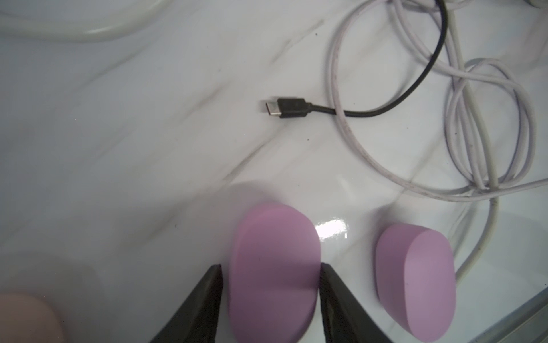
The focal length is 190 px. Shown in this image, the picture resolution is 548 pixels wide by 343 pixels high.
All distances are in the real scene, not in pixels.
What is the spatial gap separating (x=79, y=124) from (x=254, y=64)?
3.31 inches

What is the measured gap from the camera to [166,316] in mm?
91

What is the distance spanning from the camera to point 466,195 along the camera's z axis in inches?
6.06

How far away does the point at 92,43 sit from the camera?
0.274ft

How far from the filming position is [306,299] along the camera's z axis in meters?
0.087

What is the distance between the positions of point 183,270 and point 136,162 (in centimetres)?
5.3

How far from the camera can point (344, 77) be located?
4.77 inches

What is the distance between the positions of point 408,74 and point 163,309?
7.84 inches

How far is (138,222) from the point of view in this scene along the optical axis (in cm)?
8.8

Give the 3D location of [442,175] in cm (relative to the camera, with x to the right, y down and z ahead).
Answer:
(13.0, 0.6, 14.6)

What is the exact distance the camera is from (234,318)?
0.258 ft

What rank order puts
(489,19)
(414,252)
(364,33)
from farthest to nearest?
(489,19), (364,33), (414,252)

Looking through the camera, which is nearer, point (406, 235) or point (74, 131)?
point (74, 131)

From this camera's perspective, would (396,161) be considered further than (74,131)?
Yes

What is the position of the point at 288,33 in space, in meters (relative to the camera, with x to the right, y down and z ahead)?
(0.010, -0.072, 0.110)

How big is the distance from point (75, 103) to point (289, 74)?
10.1 cm

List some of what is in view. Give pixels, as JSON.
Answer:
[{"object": "black cable", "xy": [284, 108]}]

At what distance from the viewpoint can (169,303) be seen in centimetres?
9.1
